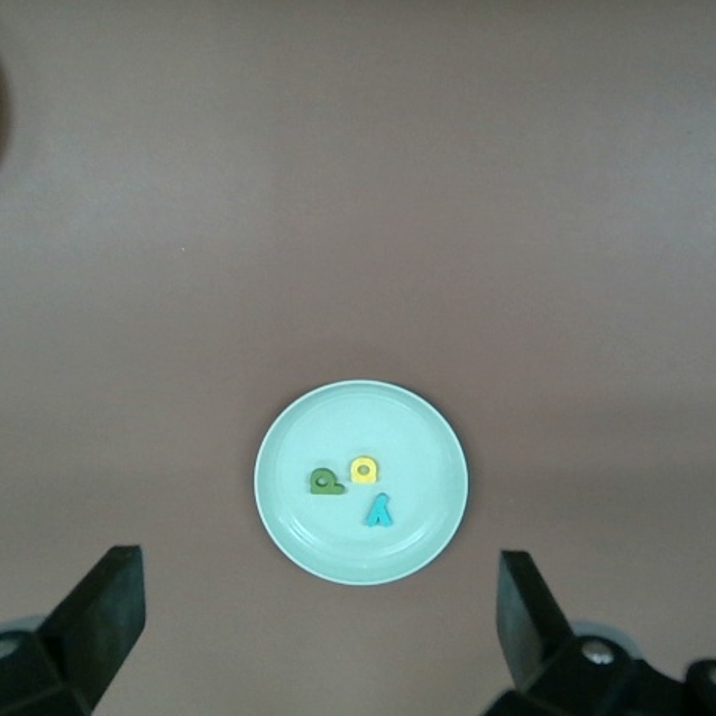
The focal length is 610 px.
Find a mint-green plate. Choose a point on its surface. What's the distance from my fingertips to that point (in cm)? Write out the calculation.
Where the fingertips would meet: pixel (325, 563), depth ~ 16.4 cm
Mint-green plate: pixel (347, 420), depth ~ 57.6 cm
Ahead = object depth - fingertip depth = 57.6 - 16.4 = 41.2 cm
Right of the fingertips ~ -0.7 cm
Down from the fingertips ~ 1.3 cm
Total distance = sqrt(ahead**2 + right**2 + down**2) = sqrt(41.2**2 + (-0.7)**2 + 1.3**2) = 41.2 cm
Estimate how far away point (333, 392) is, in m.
0.564
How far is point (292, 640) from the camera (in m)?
0.610
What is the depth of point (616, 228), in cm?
55.2
